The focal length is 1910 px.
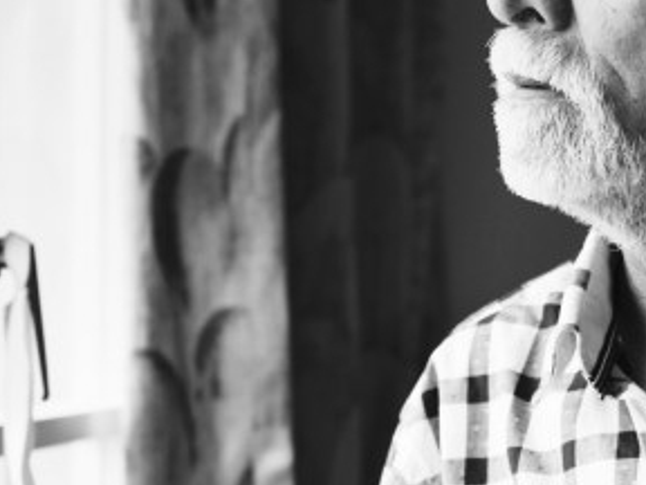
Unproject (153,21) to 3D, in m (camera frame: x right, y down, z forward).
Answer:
(-0.14, -0.19, 1.68)

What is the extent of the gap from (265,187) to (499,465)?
692 mm

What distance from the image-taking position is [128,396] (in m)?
1.70

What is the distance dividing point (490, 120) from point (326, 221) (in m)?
0.53

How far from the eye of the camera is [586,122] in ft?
3.42

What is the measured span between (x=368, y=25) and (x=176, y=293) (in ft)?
1.77

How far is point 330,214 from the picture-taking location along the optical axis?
6.46 ft

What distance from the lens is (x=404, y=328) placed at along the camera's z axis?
7.27 ft

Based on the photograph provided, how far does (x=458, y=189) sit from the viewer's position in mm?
2473

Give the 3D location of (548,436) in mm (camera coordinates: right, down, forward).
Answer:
(130, 111, 1089)

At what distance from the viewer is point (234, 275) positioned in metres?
1.76

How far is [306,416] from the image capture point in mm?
1999

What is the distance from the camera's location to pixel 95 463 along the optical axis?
180 centimetres

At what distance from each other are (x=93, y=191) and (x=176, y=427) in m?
0.23

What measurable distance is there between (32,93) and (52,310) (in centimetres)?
20

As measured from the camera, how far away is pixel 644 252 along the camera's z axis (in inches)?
41.7

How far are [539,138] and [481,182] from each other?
142cm

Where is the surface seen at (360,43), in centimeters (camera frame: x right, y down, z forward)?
(4, -22, 213)
